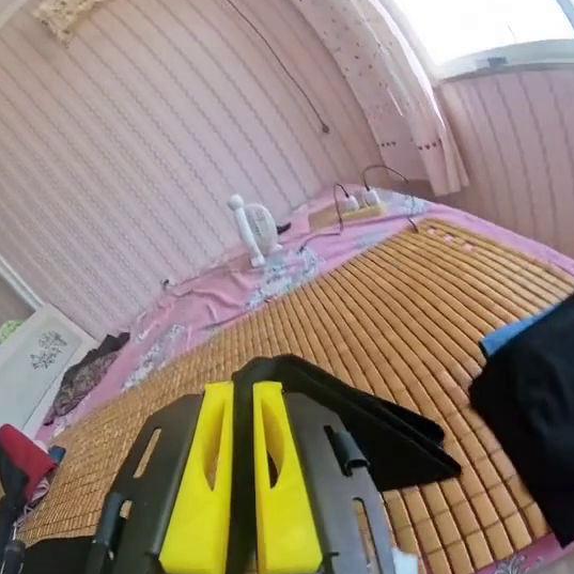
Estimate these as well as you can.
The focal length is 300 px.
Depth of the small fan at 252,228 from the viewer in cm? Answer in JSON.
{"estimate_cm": 143}

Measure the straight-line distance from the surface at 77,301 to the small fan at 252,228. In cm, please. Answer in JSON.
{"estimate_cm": 173}

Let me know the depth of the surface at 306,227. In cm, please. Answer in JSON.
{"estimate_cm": 161}

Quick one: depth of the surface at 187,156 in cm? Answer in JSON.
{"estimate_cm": 194}

